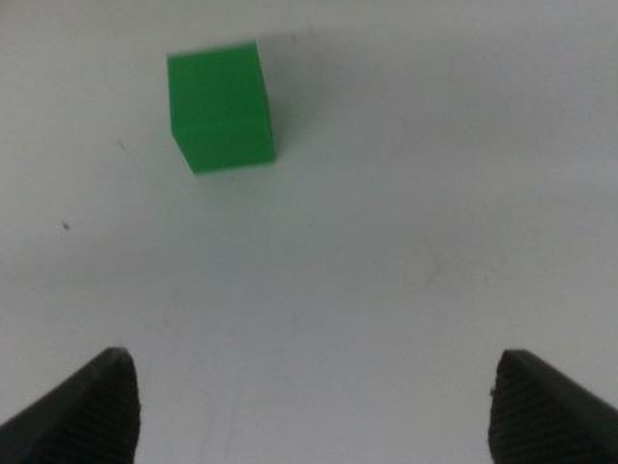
From the surface at (222, 177) to the surface at (435, 260) it is 13.4 centimetres.
Relative to the camera, the green cube at (220, 108) sits at a depth of 31.7 centimetres.
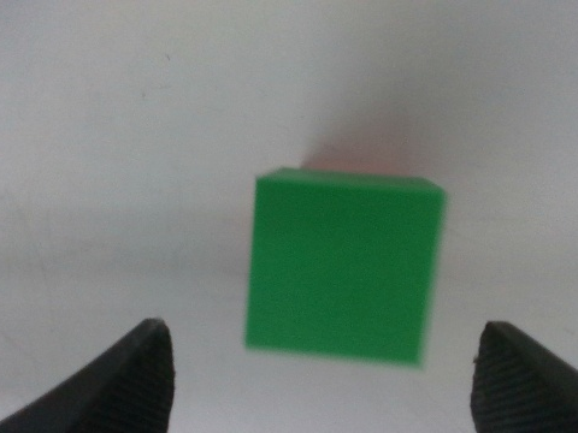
From the surface at (520, 340) to the green cube at (343, 265) it is 5.7 centimetres.
Relative to the camera, the green cube at (343, 265) sits at a depth of 15.2 centimetres.
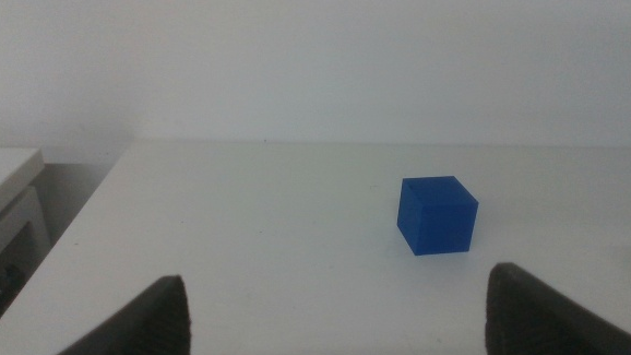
From the surface at (193, 108) to the blue cube at (438, 214) it is 37.0 centimetres.
Relative to the camera, the blue cube at (438, 214) sits at a depth of 42.0 centimetres.
